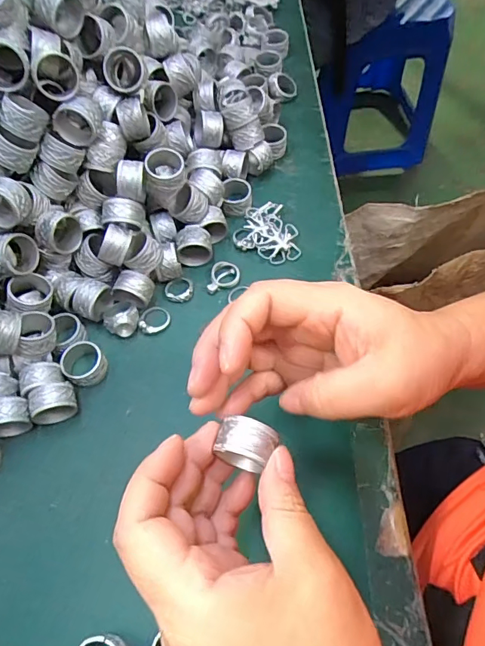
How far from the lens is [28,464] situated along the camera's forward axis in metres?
0.29

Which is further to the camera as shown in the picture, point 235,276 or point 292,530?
point 235,276

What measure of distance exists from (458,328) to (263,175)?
9.24 inches

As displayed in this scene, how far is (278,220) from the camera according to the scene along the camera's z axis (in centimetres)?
36.8

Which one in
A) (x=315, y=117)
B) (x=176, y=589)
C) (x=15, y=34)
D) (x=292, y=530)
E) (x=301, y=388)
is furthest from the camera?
(x=315, y=117)

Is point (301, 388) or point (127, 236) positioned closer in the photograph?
point (301, 388)

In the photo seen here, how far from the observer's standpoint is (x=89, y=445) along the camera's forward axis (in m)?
0.30

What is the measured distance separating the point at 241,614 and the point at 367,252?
17.70 inches

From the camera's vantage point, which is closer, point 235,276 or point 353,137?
point 235,276

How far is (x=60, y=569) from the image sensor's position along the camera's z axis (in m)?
0.27

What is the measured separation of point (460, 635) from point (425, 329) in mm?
162

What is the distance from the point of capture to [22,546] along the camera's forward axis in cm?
27.2

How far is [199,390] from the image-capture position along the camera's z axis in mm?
217

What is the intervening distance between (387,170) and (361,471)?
120.0 centimetres

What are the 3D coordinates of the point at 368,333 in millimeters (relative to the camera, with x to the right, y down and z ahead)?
(57, 5, 210)

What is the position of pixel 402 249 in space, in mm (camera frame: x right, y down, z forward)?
(186, -85, 536)

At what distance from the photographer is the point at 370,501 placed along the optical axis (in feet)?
0.90

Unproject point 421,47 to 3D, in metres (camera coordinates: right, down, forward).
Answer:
(0.401, -0.616, 1.030)

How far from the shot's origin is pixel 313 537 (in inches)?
6.91

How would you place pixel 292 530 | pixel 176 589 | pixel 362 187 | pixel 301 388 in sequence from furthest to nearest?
pixel 362 187
pixel 301 388
pixel 292 530
pixel 176 589

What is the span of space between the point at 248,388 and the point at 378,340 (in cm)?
7.3

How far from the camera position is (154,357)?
0.33 metres

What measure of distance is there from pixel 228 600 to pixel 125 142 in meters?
0.30
